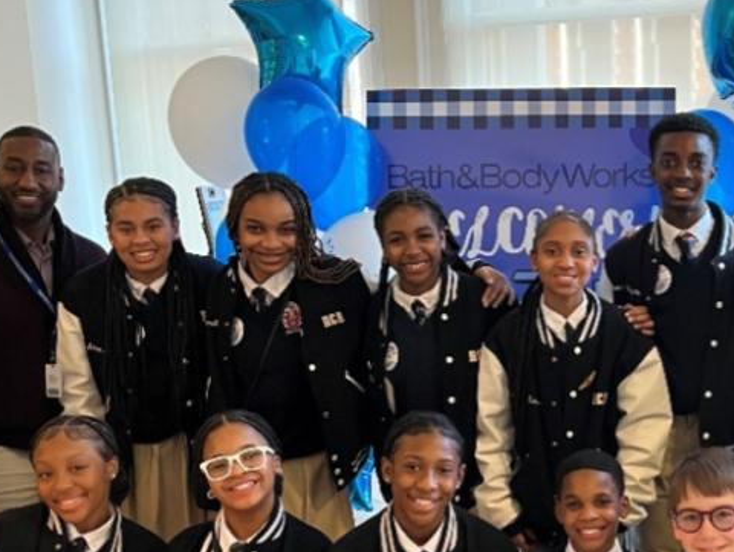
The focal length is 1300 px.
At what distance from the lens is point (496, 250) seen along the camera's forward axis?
3790 mm

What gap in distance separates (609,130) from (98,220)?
7.68 ft

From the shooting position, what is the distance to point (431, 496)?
2.65 meters

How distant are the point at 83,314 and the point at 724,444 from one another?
1.59 metres

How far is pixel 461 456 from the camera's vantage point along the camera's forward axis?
9.09 feet

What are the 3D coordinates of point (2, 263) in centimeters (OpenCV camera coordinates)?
(-89, -2, 344)

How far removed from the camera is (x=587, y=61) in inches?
164

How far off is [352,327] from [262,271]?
255 millimetres

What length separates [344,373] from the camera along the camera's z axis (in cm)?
319

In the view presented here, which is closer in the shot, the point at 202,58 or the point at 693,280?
the point at 693,280

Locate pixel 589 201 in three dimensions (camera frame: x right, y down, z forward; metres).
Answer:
(0.63, -0.21, 3.67)

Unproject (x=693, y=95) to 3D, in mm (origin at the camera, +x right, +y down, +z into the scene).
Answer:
(983, -548, 3907)

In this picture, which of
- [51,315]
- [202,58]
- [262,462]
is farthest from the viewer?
[202,58]

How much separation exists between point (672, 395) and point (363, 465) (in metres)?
0.83

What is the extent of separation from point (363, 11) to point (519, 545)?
91.5 inches

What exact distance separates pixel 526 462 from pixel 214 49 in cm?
262

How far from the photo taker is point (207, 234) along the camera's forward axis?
14.4 feet

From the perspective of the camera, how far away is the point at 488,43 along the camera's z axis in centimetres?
447

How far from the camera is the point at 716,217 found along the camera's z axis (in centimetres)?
306

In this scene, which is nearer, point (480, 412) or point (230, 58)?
point (480, 412)

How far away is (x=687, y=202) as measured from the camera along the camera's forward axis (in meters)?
3.04

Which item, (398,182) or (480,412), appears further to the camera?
(398,182)

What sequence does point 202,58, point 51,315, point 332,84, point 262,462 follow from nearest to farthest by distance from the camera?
point 262,462, point 51,315, point 332,84, point 202,58
